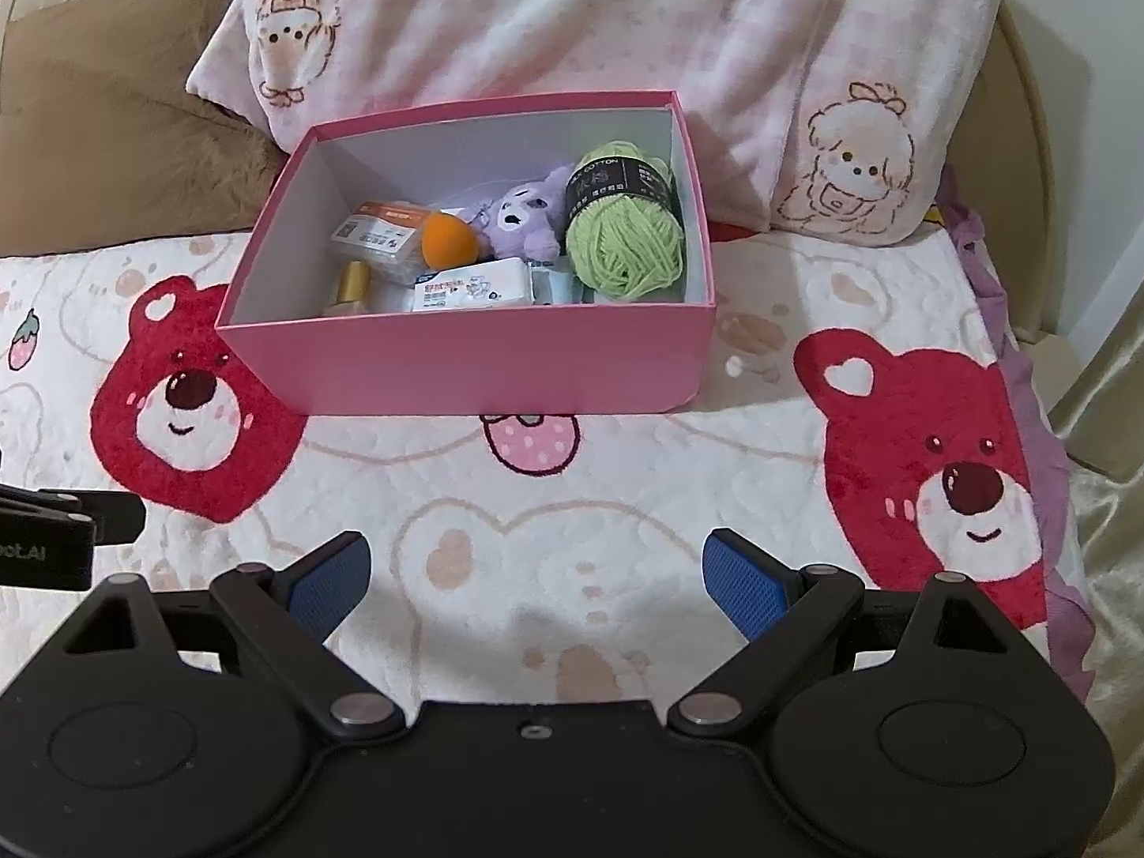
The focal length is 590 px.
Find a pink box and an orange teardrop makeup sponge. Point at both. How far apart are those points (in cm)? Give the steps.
Pink box: at (544, 359), depth ≈ 32.5 cm
Orange teardrop makeup sponge: at (448, 242), depth ≈ 40.3 cm
Gap in the image plane ≈ 11.2 cm
Depth gap = 40.3 − 32.5 = 7.8 cm
Straight-line distance = √(gap in the image plane² + depth gap²) = √(11.2² + 7.8²) = 13.6 cm
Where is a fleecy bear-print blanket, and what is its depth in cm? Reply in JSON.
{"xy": [856, 427], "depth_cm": 34.5}
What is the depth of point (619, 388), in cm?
34.9
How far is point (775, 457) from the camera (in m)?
0.344
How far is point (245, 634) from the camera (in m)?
0.066
